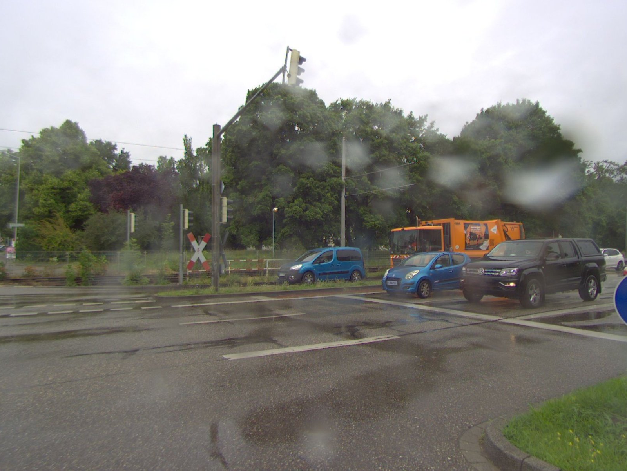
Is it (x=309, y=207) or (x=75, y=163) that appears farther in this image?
(x=75, y=163)

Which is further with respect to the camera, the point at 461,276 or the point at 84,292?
the point at 84,292

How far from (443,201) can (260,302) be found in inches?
1370

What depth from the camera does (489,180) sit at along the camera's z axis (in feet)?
160

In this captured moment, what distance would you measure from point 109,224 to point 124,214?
4.32 ft

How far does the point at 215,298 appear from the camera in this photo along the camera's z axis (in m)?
12.7

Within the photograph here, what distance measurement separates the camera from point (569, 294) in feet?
13.0

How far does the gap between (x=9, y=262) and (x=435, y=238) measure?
2257cm

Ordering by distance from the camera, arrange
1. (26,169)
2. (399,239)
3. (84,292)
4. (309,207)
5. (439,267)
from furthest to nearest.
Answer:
(26,169) > (309,207) > (399,239) > (84,292) > (439,267)

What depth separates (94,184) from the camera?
37260mm

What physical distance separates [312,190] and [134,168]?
1996 cm

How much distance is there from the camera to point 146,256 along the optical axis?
2809 centimetres

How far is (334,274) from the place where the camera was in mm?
18106

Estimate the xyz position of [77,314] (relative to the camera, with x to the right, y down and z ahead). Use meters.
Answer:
(-9.56, 3.08, 15.31)

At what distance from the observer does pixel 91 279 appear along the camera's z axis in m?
15.9

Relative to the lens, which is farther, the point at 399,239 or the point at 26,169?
the point at 26,169

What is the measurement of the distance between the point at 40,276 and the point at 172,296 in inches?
410

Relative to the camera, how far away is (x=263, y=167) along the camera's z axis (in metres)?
36.1

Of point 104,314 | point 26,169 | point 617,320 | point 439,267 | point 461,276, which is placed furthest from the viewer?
point 26,169

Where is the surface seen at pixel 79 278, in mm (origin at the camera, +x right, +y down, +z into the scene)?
(-10879, 1921, 17619)

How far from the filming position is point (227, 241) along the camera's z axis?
13.2 meters

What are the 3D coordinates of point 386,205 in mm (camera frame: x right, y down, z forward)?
(7373, -2921, 39514)

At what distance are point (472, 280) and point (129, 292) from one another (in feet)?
44.2
